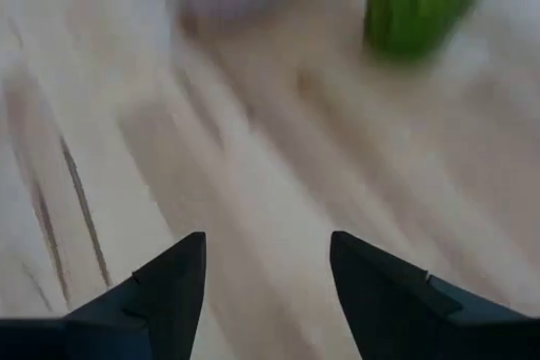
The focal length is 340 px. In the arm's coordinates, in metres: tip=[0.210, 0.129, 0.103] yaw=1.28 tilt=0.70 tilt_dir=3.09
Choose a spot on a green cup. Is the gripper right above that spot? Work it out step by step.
Green cup: at (407, 24)
Going straight down, the gripper lands at: (294, 276)
Gap right in the image ≈ 0.084 m
Gap up in the image ≈ 0.158 m
Image right, in the arm's axes = (cos(yaw), sin(yaw)) = (cos(1.28), sin(1.28)) = (0.287, 0.958)
Image up, in the arm's axes = (-sin(yaw), cos(yaw)) = (-0.958, 0.287)
Move = gap right * image right + gap up * image up = 0.084 * (0.287, 0.958) + 0.158 * (-0.958, 0.287) = (-0.127, 0.126) m
New position = tip + move = (0.210, 0.129) + (-0.127, 0.126) = (0.083, 0.255) m
Length of the move = sqrt((-0.127)^2 + 0.126^2) = 0.179 m
Lined up (within 0.02 m)? 0.179 >= 0.02, so no
